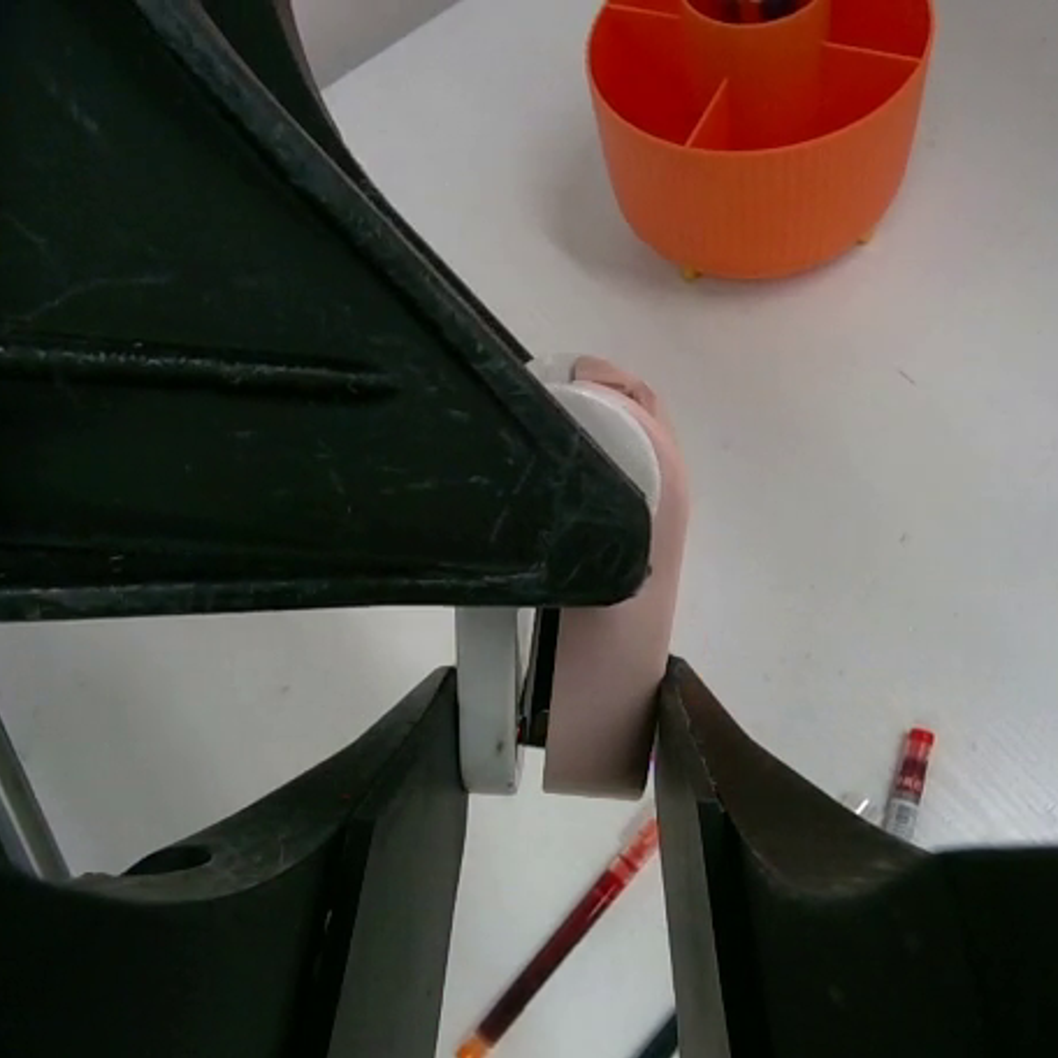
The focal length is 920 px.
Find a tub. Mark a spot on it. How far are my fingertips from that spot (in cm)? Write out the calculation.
Where the fingertips would meet: pixel (564, 682), depth ≈ 14.9 cm
Tub: pixel (759, 175), depth ≈ 37.5 cm
Forward = object depth - fingertip depth = 37.5 - 14.9 = 22.6 cm
Right of the fingertips ≈ 7.2 cm
Down from the fingertips ≈ -17.9 cm
Distance = sqrt(forward^2 + right^2 + down^2) = sqrt(22.6^2 + 7.2^2 + (-17.9)^2) = 29.7 cm
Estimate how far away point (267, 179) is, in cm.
8.8
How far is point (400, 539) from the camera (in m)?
0.100
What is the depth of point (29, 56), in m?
0.082
